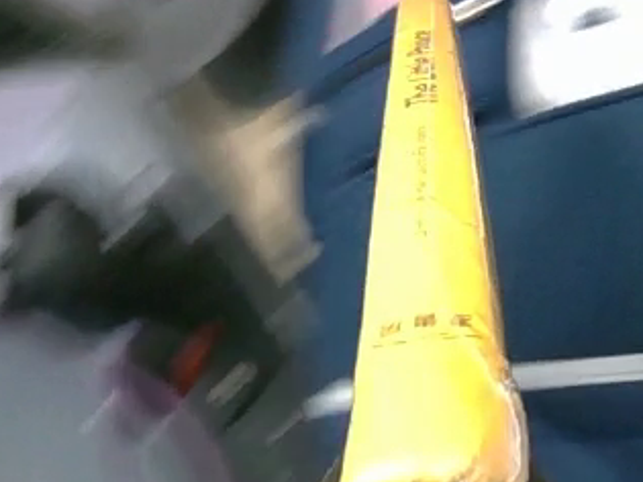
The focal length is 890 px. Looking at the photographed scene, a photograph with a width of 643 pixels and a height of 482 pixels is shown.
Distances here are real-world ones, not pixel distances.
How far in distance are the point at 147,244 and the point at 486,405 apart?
1.942 ft

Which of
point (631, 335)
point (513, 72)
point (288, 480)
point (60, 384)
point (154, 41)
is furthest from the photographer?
point (60, 384)

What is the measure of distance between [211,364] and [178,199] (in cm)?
13.3

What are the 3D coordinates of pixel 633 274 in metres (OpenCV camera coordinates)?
(0.110, 0.012, 0.299)

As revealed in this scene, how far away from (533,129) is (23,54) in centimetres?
18.8

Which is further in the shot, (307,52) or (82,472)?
(82,472)

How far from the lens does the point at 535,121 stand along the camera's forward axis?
13.51 inches

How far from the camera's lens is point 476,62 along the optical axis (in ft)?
1.223

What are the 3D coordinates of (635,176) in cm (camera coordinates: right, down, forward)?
(11.3, -2.3, 30.4)

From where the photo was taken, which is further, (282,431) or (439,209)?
(282,431)

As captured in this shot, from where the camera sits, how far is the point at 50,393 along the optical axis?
73.5 cm

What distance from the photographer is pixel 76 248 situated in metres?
0.547

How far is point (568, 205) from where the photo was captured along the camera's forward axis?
1.054ft

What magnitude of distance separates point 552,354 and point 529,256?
0.124 feet

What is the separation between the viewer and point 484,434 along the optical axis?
0.082m

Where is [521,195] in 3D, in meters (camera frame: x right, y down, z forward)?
(0.078, -0.018, 0.337)

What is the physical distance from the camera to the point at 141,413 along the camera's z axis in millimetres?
643

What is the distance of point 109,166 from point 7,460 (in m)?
0.251

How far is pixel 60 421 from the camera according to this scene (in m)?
0.716

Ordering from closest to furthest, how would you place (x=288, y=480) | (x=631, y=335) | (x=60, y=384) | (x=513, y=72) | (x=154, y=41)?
(x=631, y=335)
(x=513, y=72)
(x=288, y=480)
(x=154, y=41)
(x=60, y=384)

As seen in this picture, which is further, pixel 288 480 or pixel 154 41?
pixel 154 41

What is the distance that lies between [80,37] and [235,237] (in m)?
0.367

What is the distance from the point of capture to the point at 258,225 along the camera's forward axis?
0.605 metres
